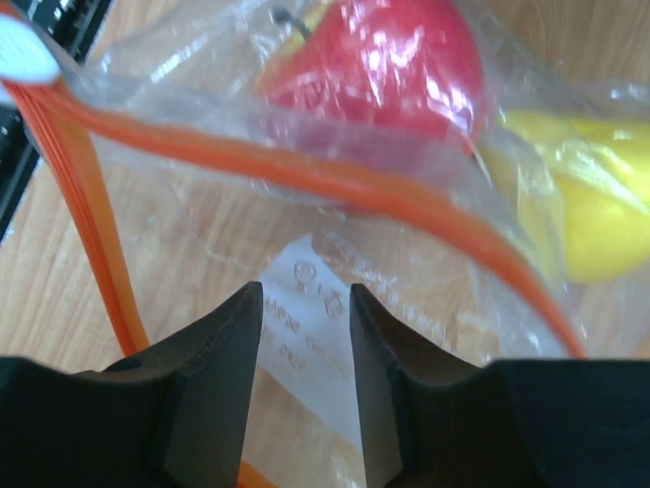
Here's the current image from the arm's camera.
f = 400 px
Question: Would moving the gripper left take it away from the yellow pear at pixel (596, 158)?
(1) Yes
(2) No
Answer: 1

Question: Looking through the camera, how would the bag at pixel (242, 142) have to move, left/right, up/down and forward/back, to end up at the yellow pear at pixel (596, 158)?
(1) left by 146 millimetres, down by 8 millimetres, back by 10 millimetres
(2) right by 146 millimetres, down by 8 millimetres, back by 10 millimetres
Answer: 2

